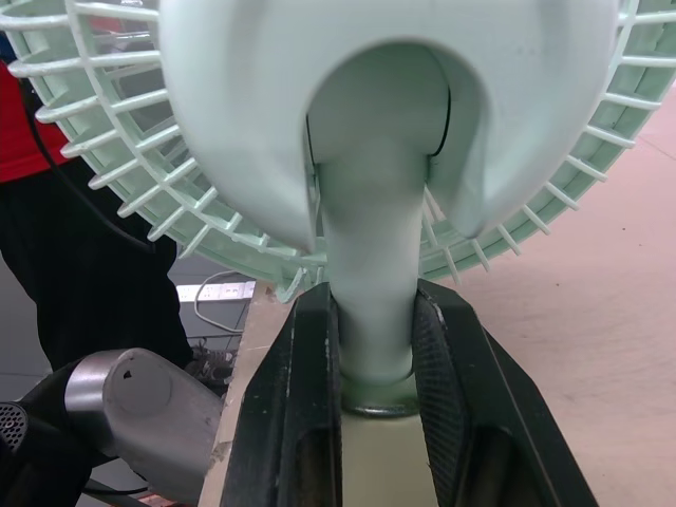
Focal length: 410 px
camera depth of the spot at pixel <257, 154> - 5.6 centimetres
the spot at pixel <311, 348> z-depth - 6.7 centimetres
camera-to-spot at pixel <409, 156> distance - 6.5 centimetres
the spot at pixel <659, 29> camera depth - 7.9 centimetres
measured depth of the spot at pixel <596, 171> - 8.9 centimetres
